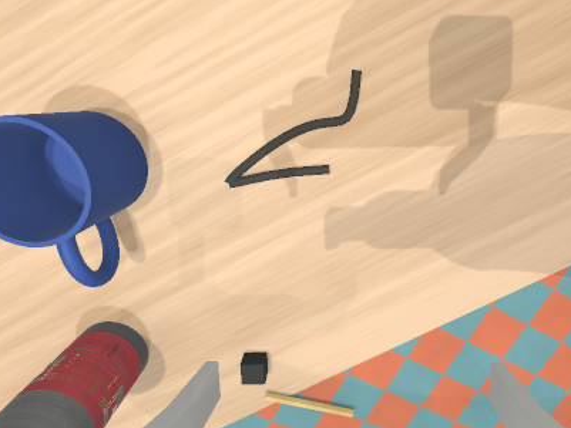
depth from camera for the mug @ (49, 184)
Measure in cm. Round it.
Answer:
32 centimeters
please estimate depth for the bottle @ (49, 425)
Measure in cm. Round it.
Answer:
25 centimeters
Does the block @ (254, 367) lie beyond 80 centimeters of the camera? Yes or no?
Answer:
no
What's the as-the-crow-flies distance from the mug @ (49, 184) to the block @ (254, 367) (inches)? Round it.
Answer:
7 inches
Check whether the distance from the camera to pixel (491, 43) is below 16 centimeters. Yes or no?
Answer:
no
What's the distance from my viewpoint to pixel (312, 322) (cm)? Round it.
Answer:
34 centimeters
